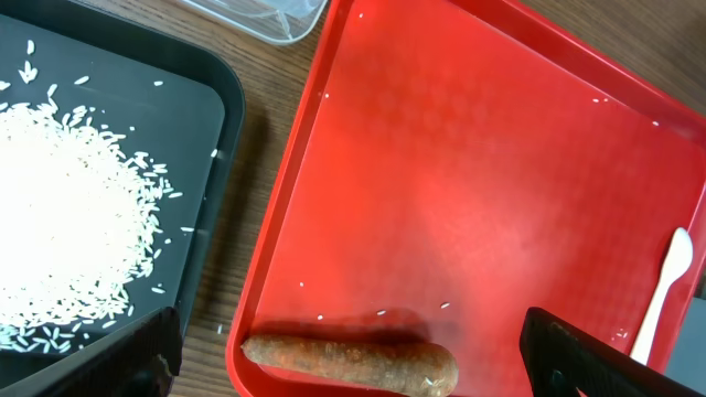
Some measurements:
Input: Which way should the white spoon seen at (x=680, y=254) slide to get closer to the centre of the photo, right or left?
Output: left
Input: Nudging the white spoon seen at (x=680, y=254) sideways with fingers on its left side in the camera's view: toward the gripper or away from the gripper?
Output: away from the gripper
